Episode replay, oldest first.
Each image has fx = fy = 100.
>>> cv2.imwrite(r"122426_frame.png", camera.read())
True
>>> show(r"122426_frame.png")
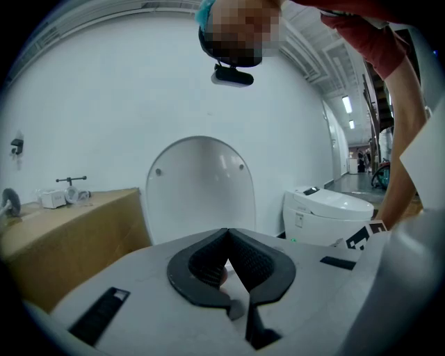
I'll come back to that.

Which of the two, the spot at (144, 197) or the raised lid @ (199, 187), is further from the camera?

The spot at (144, 197)

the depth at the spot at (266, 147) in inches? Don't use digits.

Twenty-nine inches

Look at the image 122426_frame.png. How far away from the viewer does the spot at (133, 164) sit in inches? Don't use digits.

Sixteen inches

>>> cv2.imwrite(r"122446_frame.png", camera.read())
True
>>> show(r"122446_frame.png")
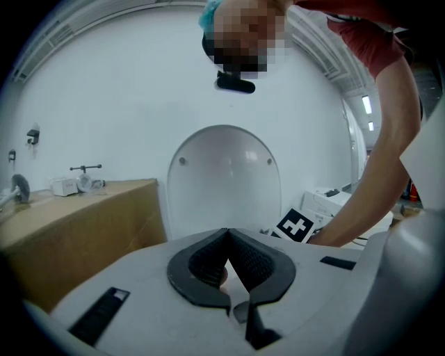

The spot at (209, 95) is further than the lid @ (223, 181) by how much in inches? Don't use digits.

Seven inches

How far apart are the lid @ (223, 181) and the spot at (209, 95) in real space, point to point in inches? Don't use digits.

Nineteen inches

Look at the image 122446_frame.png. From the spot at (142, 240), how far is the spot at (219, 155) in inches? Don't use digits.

Thirteen inches

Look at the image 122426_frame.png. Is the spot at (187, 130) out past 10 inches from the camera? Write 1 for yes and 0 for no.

1

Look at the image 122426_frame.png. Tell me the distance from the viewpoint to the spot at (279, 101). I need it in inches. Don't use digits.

Thirty-three inches

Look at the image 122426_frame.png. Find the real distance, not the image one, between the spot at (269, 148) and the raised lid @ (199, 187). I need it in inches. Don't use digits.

Twenty-six inches

